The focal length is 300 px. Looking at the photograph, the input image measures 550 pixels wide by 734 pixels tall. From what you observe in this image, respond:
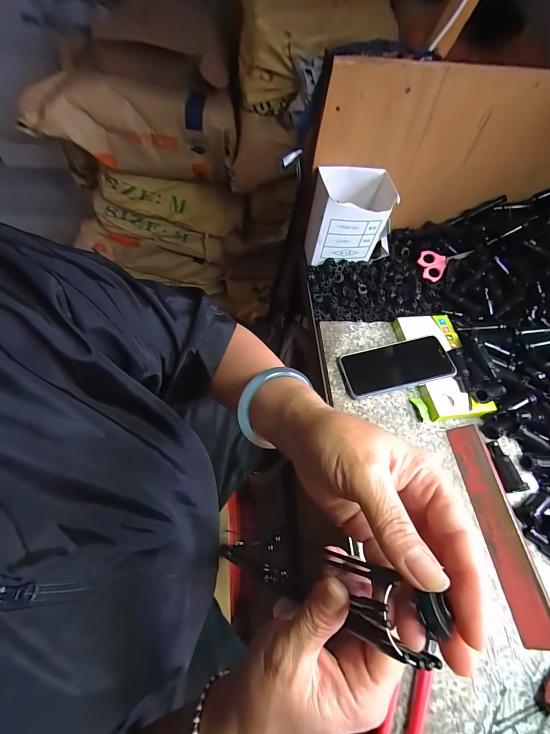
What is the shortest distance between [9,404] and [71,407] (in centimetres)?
3.3

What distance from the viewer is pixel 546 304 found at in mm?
499

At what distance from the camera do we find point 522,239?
0.57 meters

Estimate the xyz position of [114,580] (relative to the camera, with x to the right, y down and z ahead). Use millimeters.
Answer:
(-125, 166, 236)

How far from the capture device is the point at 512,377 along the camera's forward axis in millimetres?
449

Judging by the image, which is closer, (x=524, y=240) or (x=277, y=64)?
(x=524, y=240)

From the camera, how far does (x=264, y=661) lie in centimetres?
16.8

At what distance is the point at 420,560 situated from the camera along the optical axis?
0.444 feet

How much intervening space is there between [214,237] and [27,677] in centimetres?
111.7

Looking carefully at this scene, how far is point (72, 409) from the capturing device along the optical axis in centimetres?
20.6

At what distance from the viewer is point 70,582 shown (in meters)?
0.20

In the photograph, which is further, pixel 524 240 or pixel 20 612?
pixel 524 240

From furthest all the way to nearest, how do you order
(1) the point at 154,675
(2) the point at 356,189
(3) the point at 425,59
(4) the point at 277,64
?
(4) the point at 277,64
(2) the point at 356,189
(3) the point at 425,59
(1) the point at 154,675

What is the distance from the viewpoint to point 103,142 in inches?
32.18

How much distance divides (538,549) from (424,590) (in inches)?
14.36

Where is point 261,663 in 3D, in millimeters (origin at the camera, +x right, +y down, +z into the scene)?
(-7, 165, 169)

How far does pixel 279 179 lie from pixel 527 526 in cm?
100.7

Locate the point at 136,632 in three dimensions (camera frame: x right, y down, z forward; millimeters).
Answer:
(-113, 216, 247)

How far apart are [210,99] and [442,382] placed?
0.91m

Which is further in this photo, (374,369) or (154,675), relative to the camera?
(374,369)

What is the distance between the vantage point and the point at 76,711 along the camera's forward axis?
0.19 meters

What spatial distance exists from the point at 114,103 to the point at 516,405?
1106 millimetres

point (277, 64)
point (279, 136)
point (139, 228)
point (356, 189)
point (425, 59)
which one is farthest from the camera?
point (139, 228)
